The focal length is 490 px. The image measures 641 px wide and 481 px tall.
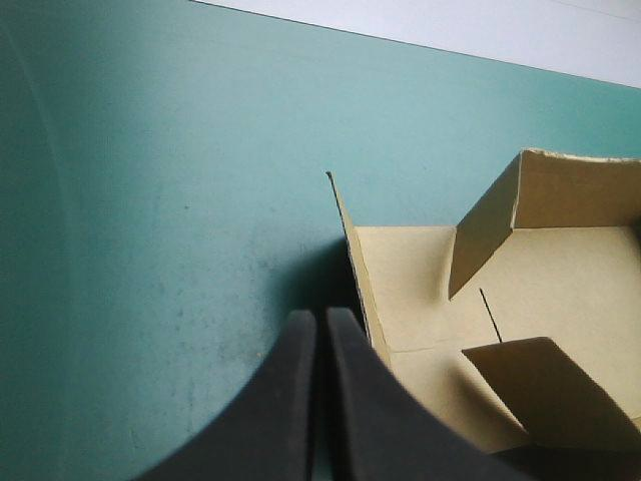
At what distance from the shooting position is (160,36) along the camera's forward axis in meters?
0.479

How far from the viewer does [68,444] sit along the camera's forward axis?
0.913ft

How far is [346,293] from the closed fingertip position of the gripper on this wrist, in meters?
0.271

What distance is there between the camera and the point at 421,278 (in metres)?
0.411

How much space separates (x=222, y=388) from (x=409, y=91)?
38.3 cm

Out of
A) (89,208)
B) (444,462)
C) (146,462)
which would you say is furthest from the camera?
(89,208)

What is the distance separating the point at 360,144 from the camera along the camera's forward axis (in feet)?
1.596

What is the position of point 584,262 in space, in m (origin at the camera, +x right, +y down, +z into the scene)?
(0.241, 0.042, 0.449)

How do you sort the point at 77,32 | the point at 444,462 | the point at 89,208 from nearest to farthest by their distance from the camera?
the point at 444,462 → the point at 89,208 → the point at 77,32

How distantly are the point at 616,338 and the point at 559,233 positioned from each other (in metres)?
0.099

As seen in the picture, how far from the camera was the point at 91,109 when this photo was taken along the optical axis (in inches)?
16.02

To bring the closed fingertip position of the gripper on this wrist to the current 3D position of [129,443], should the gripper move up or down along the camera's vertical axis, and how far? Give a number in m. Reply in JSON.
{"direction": "down", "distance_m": 0.100}

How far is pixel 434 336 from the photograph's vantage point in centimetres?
38.4

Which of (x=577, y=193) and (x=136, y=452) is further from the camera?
(x=577, y=193)

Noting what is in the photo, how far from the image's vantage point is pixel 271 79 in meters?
0.497

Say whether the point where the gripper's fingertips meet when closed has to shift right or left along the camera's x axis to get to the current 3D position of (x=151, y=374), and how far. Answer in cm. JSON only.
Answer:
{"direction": "left", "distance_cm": 10.4}

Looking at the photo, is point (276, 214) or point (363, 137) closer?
point (276, 214)

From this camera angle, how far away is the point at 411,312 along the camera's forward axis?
390mm

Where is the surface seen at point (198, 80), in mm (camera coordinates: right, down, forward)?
(-109, -126, 463)

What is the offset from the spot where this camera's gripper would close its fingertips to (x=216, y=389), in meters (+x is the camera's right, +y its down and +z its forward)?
(-0.065, 0.080, 0.199)

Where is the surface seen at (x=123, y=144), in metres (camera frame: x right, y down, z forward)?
(-0.154, -0.057, 0.398)

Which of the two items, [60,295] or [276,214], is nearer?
[60,295]

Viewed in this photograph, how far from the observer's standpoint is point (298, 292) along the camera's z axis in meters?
0.376

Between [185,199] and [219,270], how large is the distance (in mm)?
65

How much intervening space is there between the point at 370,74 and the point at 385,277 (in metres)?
0.256

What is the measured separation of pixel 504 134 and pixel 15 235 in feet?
1.607

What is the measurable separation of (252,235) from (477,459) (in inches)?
13.24
